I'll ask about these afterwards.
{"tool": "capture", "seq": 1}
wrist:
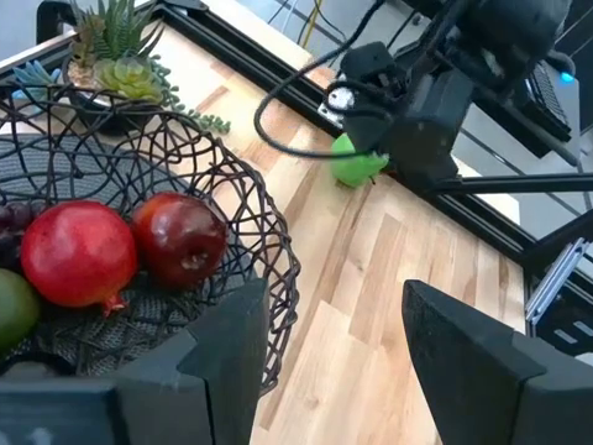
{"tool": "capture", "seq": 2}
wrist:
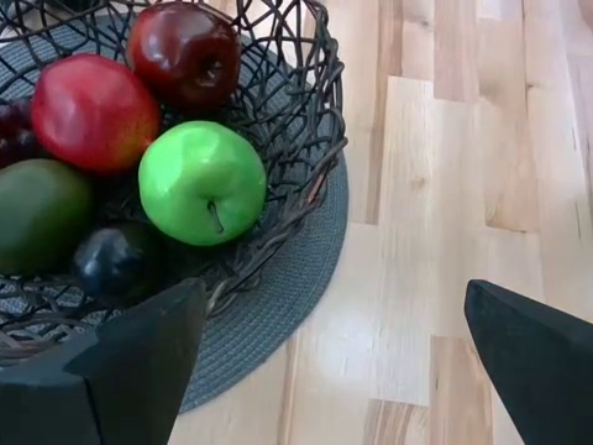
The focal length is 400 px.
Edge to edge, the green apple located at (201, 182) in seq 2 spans 8 centimeters.
